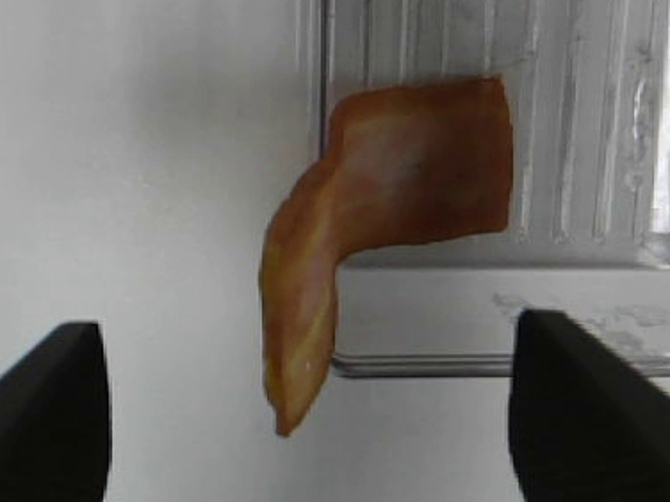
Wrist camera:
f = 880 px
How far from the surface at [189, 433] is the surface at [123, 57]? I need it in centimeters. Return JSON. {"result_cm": 10.6}
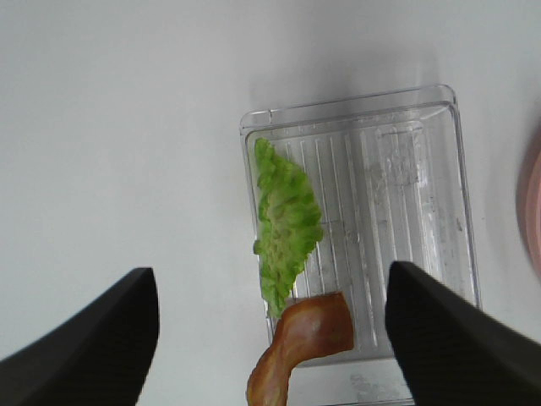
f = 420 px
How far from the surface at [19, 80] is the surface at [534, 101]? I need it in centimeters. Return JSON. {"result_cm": 37.6}
